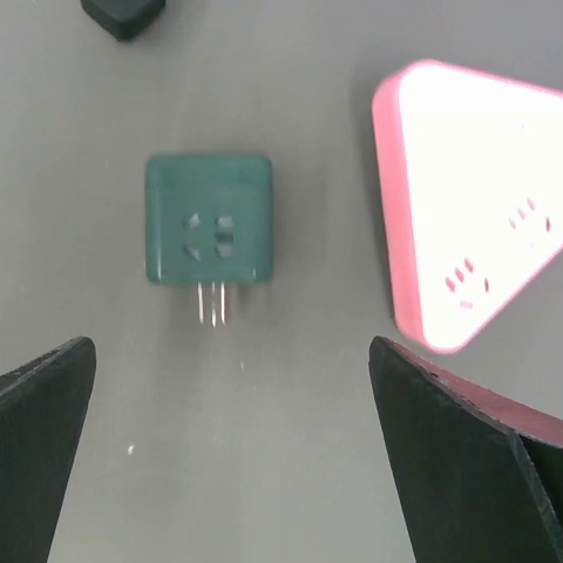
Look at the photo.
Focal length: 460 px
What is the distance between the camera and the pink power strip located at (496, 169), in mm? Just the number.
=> 212
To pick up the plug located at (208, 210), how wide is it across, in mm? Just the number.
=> 55
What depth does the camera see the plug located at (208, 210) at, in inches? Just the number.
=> 7.8
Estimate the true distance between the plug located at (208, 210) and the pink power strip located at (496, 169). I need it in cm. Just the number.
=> 13.6
